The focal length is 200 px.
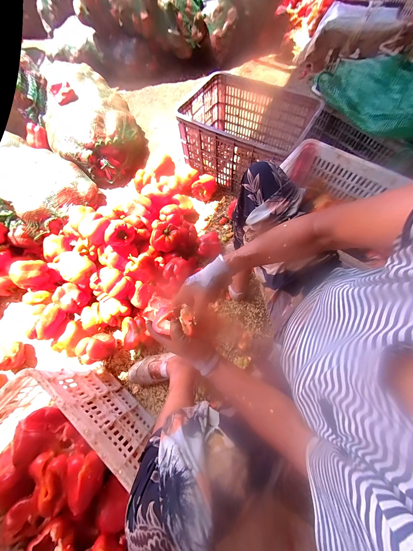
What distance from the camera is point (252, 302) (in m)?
0.795

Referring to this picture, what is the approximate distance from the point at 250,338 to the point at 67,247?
841 mm

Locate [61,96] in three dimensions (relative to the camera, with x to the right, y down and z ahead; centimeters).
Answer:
(-73.9, -90.9, 99.8)

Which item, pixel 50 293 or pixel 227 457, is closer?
pixel 227 457

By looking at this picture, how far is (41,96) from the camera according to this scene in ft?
3.348

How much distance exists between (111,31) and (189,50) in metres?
0.496

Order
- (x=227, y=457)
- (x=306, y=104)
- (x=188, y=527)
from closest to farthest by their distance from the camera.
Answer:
(x=188, y=527), (x=227, y=457), (x=306, y=104)

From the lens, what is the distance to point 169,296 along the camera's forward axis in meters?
0.750

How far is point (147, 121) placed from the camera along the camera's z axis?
50.41 inches

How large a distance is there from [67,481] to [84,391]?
6.98 inches

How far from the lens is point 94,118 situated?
935mm

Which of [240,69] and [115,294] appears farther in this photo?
[240,69]

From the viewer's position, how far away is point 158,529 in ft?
0.869

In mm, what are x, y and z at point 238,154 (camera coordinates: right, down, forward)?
(128, -488, 789)

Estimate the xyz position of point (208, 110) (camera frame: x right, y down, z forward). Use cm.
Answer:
(0.9, -82.7, 98.1)

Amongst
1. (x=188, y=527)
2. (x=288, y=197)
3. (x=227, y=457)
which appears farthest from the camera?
(x=288, y=197)

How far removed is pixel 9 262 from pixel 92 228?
0.425 metres

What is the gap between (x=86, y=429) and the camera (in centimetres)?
39.4

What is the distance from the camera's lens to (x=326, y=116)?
2.744 ft

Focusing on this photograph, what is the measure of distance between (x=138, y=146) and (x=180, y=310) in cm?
104.6

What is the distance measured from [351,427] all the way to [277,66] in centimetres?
203.5

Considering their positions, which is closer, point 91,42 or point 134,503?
point 134,503

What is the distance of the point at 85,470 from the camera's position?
1.465 feet
